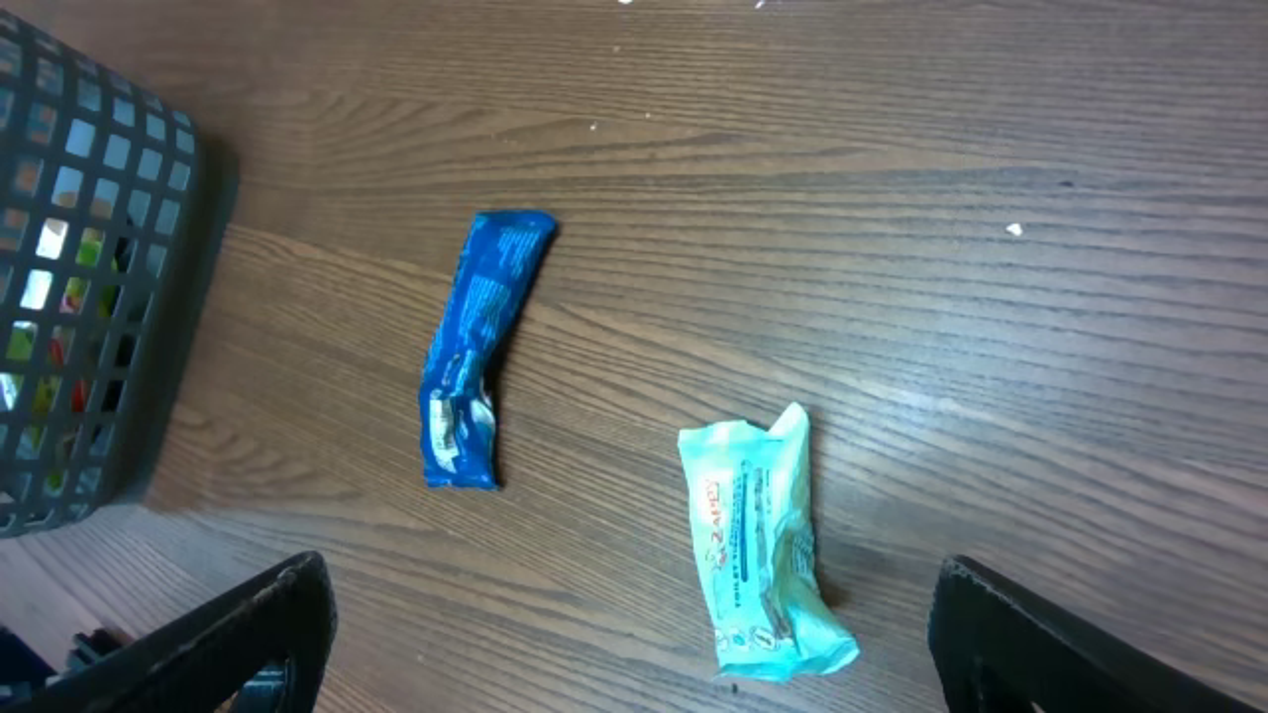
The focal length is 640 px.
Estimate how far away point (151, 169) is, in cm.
47.9
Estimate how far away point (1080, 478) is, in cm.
28.4
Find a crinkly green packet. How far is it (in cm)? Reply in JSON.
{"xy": [781, 640], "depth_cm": 28.5}
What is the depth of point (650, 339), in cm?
37.7
